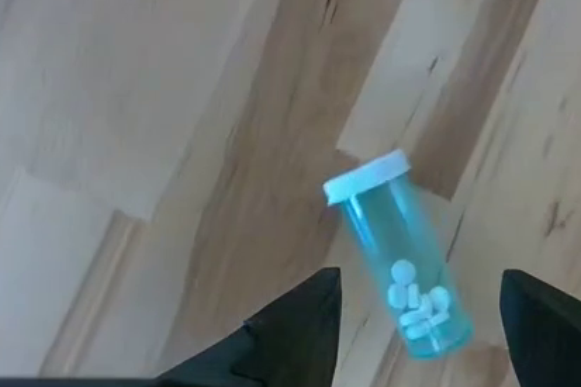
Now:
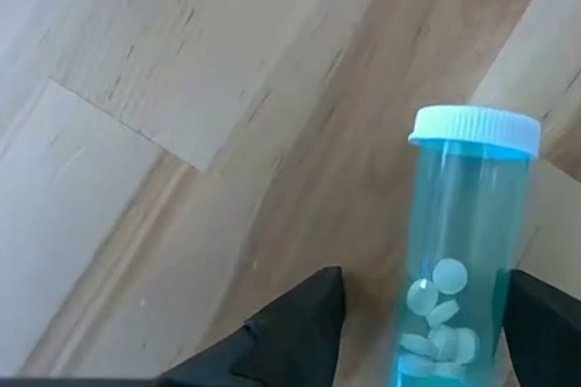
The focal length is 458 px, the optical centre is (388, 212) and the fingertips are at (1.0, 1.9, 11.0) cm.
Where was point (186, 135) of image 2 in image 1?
[131, 197]
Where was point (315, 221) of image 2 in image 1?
[237, 244]
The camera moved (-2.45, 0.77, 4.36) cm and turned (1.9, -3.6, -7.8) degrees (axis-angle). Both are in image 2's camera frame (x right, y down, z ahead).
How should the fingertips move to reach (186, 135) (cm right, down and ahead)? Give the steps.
Match in image 1: (131, 197)
Lens distortion: small
With the camera's turn undone = (131, 197) rotated by (-1.9, 3.6, 7.8) degrees = (171, 181)
Disparity in y = 181 - 135 = 46 px
Pixels from centre = 181 - 212 = -31 px
Depth = (focal length * move down - pixels from centre * move ahead) / disparity = (458 * 0.77 - (-31) * 4.36) / 46 = (352.66 - (-135.16)) / 46 = 487.82 / 46 = 10.6 cm
Right of the camera = (x - centre x) * depth / focal length = (186 - 388) * 10.6 / 458 = -4.7 cm
Down from the camera = (y - centre y) * depth / focal length = (135 - 212) * 10.6 / 458 = -1.8 cm
Offset = (right, down, depth) - fingertips = (-4.7, -1.8, 10.6) - (1.0, 1.9, 11.0) = (-5.7, -3.7, -0.4) cm
Between the fingers? no
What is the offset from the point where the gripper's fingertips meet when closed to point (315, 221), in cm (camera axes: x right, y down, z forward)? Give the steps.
Match in image 1: (237, 244)
Lens distortion: small
With the camera's turn undone = (237, 244) rotated by (-1.9, 3.6, 7.8) degrees = (264, 240)
Disparity in x = 264 - 315 = -51 px
Pixels from centre = 264 - 388 = -124 px
Depth = (focal length * move right - pixels from centre * move ahead) / disparity = (458 * (-2.45) - (-124) * 4.36) / (-51) = (-1122.1 - (-540.64)) / (-51) = -581.46 / (-51) = 11.4 cm
Right of the camera = (x - centre x) * depth / focal length = (315 - 388) * 11.4 / 458 = -1.8 cm
Down from the camera = (y - centre y) * depth / focal length = (221 - 212) * 11.4 / 458 = 0.2 cm
Offset = (right, down, depth) - fingertips = (-1.8, 0.2, 11.4) - (1.0, 1.9, 11.0) = (-2.8, -1.7, 0.4) cm
Between the fingers? maybe
